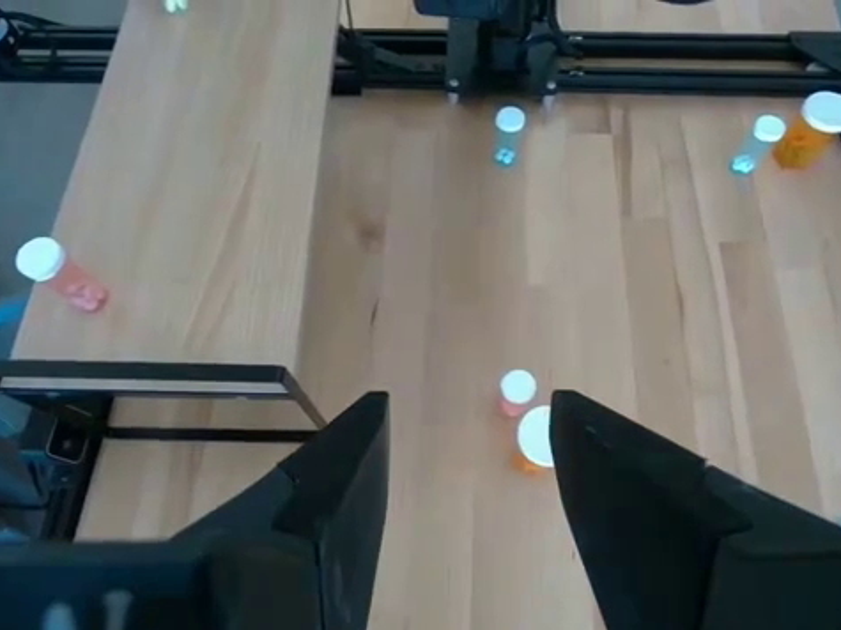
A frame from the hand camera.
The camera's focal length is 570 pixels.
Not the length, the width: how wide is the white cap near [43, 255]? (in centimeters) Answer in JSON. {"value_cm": 2.7}
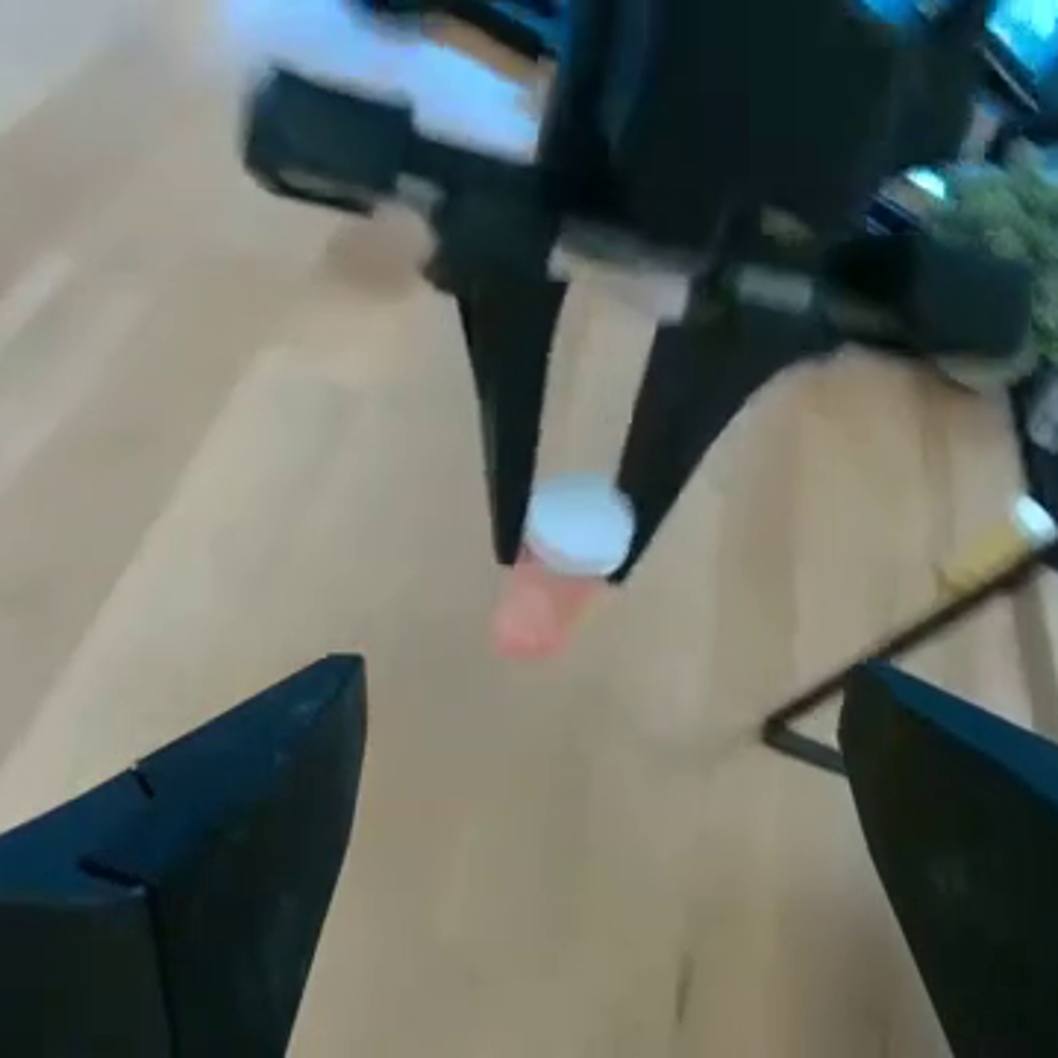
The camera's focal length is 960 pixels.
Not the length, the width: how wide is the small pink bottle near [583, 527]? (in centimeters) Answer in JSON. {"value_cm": 2.2}
